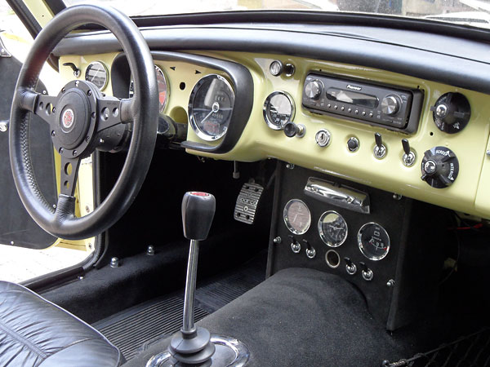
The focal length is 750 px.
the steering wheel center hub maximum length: 0.12 meters
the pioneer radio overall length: 0.18 meters
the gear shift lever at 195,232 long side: 0.25 meters
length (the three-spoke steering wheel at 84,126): 0.36 meters
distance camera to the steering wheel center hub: 1.17 meters
